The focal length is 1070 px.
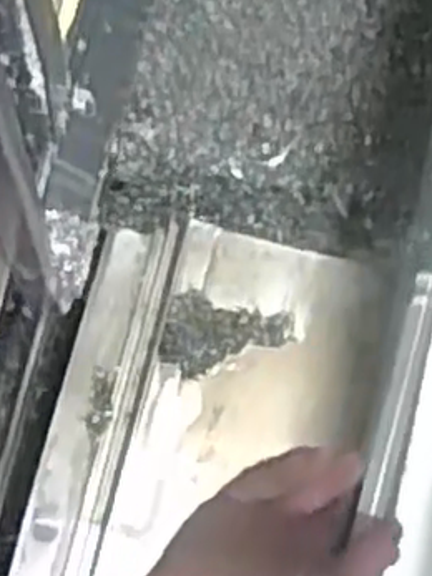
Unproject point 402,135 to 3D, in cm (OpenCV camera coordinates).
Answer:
(19.0, -15.5, 111.8)

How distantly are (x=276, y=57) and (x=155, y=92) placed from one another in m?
0.13

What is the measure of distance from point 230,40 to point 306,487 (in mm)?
635

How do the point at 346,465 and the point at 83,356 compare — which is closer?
the point at 346,465

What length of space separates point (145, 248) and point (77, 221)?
0.19 metres

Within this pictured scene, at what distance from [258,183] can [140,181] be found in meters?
0.12

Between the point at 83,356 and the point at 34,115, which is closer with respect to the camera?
the point at 34,115

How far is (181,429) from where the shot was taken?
0.82 m

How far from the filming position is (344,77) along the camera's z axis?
112.9cm

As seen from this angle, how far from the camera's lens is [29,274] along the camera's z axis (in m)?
0.69

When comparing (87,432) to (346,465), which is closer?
(346,465)

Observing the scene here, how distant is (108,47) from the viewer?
76.9 centimetres

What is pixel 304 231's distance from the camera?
3.612ft

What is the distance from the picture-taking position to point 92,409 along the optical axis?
85.5cm

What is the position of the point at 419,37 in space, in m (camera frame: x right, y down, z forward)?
(0.209, -0.258, 1.140)

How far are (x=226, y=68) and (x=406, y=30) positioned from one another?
0.19 meters

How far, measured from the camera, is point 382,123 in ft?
3.68

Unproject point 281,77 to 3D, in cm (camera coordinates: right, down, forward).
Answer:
(6.7, -21.6, 112.3)

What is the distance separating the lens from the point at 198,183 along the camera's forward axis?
1.09 metres

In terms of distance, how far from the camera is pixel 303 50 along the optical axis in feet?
3.71

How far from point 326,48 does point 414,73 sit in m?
0.09
